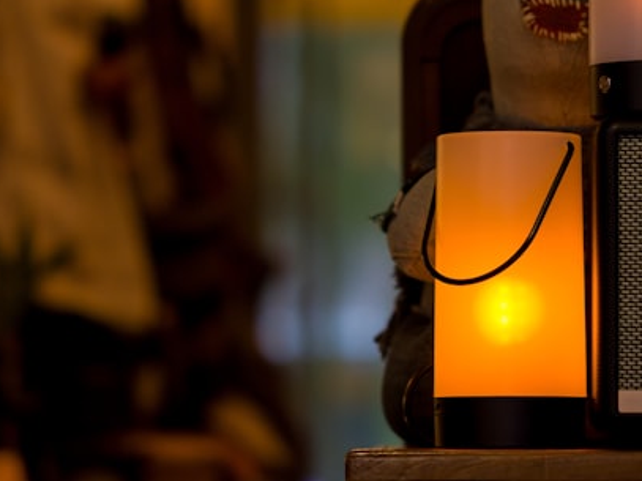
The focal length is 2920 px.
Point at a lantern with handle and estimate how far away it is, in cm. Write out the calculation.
Location: (510, 289)
Edges: (507, 131), (510, 443)
Apparent size = sqrt((510 - 507)^2 + (443 - 131)^2) = 312 px
Physical size: about 18.1 cm
Distance = focal length * physical size / apparent size = 2920 * 18.1 / 312 = 169.4 cm
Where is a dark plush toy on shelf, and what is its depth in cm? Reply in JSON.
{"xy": [515, 100], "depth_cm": 186.3}
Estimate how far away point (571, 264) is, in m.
1.706
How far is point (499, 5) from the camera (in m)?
1.852
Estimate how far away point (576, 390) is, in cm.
169.5
